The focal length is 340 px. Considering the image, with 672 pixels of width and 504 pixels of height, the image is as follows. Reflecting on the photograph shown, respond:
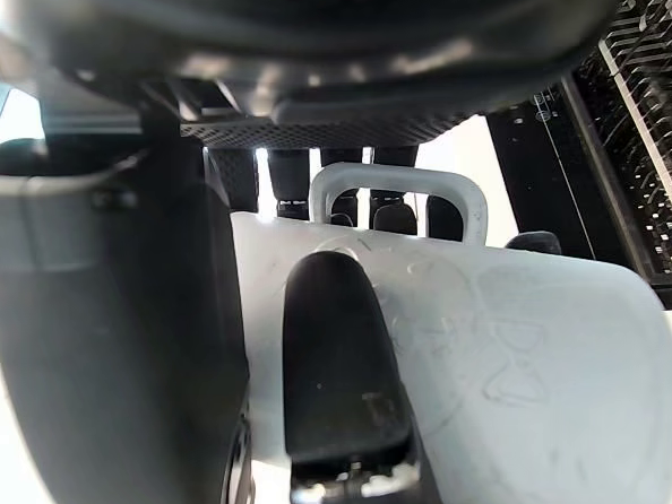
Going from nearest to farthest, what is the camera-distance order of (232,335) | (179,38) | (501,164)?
(179,38) < (232,335) < (501,164)

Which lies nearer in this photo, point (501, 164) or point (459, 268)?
point (459, 268)

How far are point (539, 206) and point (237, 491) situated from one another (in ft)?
1.271

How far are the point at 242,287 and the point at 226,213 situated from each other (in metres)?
0.027

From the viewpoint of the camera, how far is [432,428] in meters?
0.078

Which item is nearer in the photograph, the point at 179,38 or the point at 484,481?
the point at 179,38

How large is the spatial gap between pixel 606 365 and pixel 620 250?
35.3cm

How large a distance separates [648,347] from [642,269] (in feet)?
1.138

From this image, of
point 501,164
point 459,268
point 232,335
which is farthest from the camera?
point 501,164

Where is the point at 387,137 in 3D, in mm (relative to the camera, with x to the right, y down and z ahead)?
(12, -27, 79)

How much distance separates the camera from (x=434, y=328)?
0.272 feet

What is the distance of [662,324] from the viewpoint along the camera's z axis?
3.08 inches

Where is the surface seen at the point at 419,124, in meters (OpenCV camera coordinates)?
(0.017, -0.026, 0.070)

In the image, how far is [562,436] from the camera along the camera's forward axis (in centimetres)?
7.0

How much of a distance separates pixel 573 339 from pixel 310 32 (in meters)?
0.081

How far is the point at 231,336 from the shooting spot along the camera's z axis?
0.062m

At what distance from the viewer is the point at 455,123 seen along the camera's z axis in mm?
69

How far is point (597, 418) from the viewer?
69 millimetres

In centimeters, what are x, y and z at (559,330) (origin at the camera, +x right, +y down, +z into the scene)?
(5.1, 1.8, 7.8)

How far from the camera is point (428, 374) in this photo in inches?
3.28

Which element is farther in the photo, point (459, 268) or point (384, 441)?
point (459, 268)

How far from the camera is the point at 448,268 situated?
86mm

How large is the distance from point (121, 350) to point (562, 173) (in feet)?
1.449
